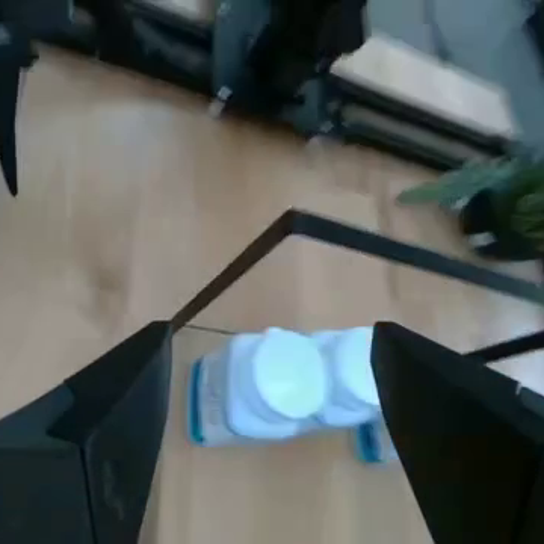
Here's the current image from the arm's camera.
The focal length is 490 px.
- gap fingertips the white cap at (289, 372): 10.4 centimeters
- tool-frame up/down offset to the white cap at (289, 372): down by 5.8 centimeters
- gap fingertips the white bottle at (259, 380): 9.8 centimeters
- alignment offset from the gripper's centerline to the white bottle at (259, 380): right by 0.6 centimeters, down by 5.8 centimeters
